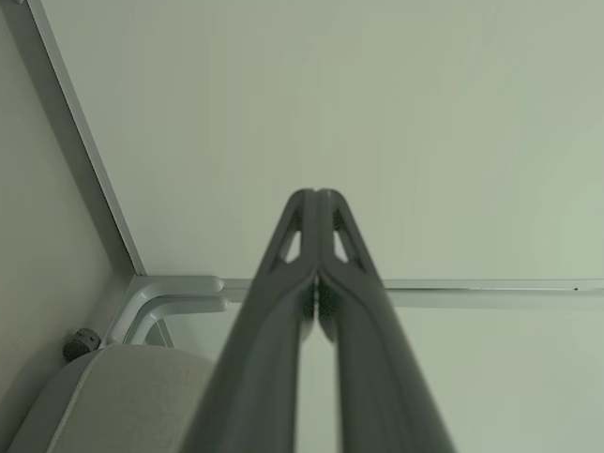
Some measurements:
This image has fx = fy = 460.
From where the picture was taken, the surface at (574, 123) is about 63.1 cm away.
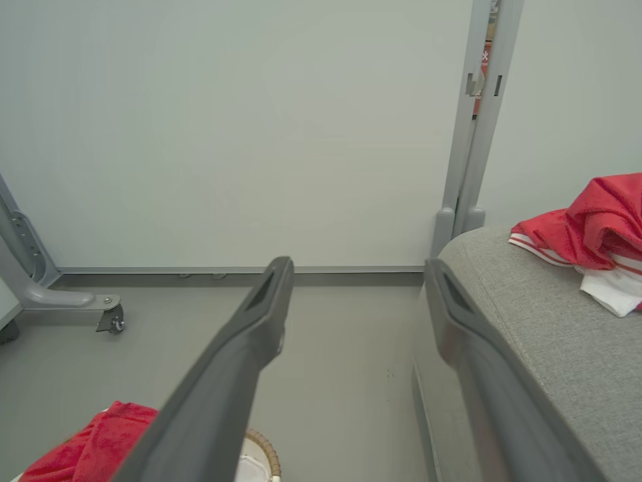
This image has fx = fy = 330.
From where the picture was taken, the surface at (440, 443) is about 37.3 cm away.
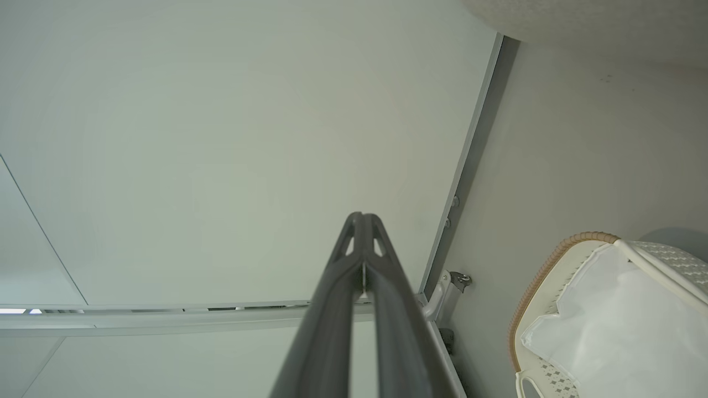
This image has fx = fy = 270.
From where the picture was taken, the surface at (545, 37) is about 29.9 cm away.
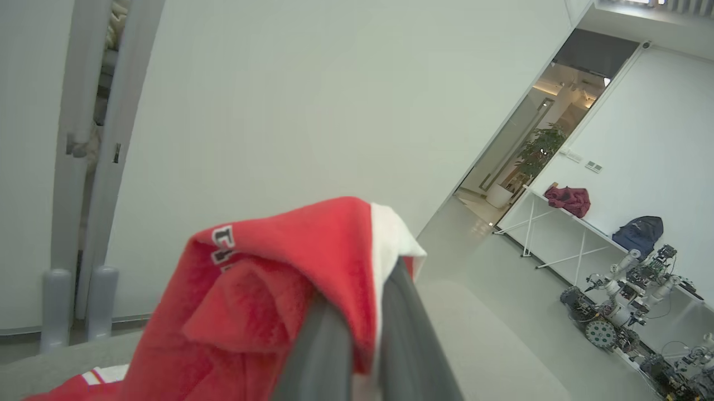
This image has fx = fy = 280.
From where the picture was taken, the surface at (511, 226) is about 323.6 cm away.
